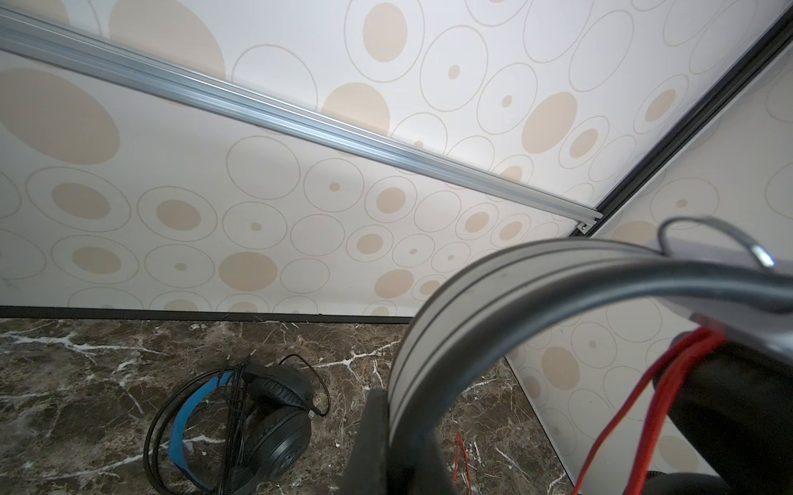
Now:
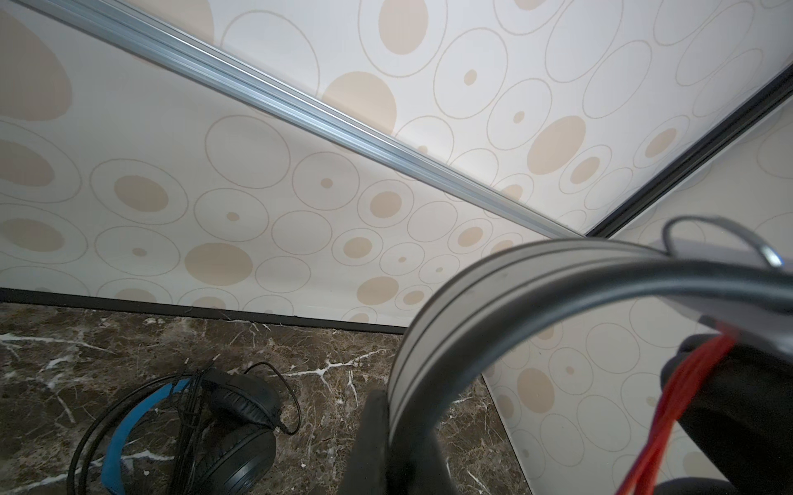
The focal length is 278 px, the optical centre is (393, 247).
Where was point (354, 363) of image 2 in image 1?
[378, 353]
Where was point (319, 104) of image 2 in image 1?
[318, 116]
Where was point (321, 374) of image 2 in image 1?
[347, 364]
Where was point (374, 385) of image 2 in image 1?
hidden
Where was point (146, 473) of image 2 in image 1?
[204, 453]
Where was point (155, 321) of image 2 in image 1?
[199, 326]
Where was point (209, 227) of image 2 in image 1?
[236, 238]
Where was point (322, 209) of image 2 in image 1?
[333, 211]
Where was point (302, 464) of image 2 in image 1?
[337, 444]
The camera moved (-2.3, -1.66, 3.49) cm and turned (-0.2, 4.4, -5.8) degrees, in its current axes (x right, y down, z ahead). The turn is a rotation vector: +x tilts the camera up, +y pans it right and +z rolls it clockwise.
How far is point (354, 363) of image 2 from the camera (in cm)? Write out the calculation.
Same point in image 1: (378, 353)
Lens distortion: small
Without the rotation = (378, 353) rotated by (0.2, -4.4, 5.8) degrees = (346, 350)
Parallax in y = 350 − 363 = -13 px
Pixels from centre = 350 − 247 = 103 px
Depth = (focal length × move down − pixels from centre × move ahead) ÷ parallax = (278 × (-1.66) − 103 × 3.49) ÷ (-13) = (-461.48 − 359.47) ÷ (-13) = -820.95 ÷ (-13) = 63.2 cm
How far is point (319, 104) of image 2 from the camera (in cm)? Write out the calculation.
Same point in image 1: (318, 116)
Lens distortion: small, but non-square pixels can throw off triangulation
Depth by eye ≈ 33.5 cm
